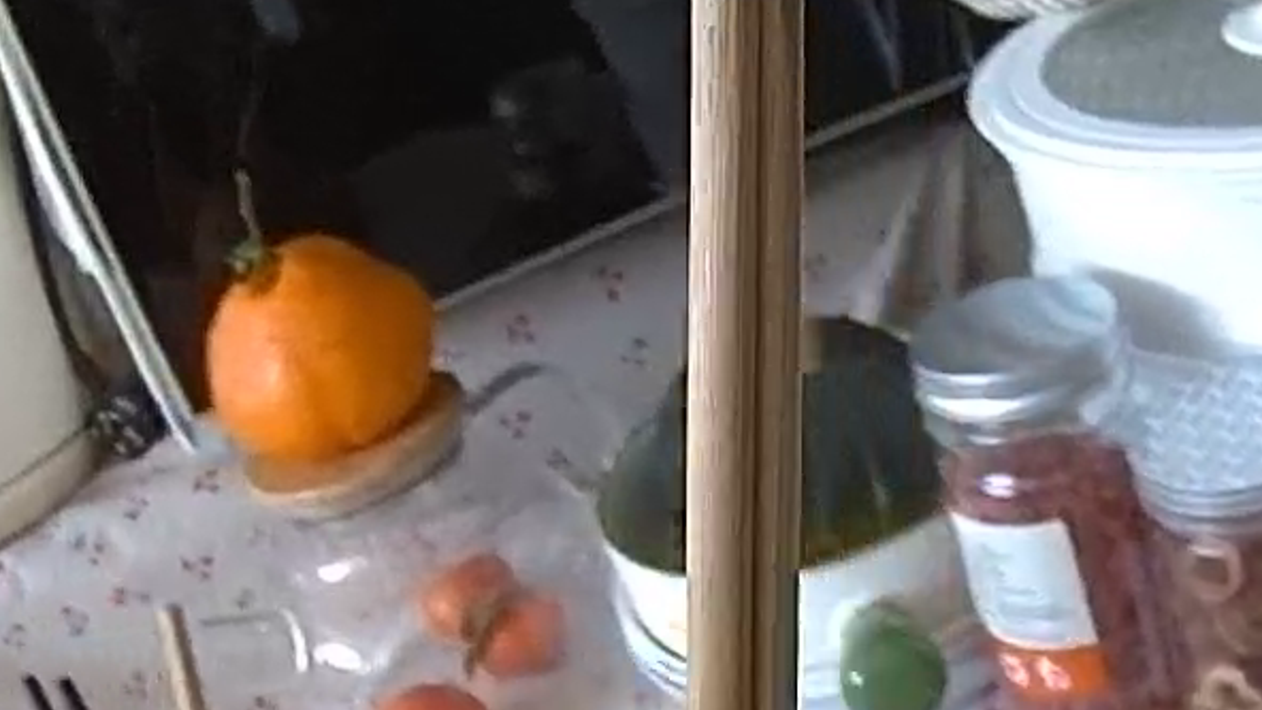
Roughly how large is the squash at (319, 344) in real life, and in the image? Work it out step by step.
Actual span ≈ 7.7 cm
Edge pixels: (309, 463), (329, 236)
Apparent span = √((329 - 309)² + (463 - 236)²) = 228 px
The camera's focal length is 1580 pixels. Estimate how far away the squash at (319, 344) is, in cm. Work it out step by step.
Distance from the camera = focal length × actual span / apparent span = 1580 × 7.7 / 228 = 53.4 cm
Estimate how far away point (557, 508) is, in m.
0.576
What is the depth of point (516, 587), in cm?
60.4
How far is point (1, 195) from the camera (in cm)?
66.3
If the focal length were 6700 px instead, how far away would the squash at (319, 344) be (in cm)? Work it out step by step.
Distance from the camera = focal length × actual span / apparent span = 6700 × 7.7 / 228 = 226.3 cm
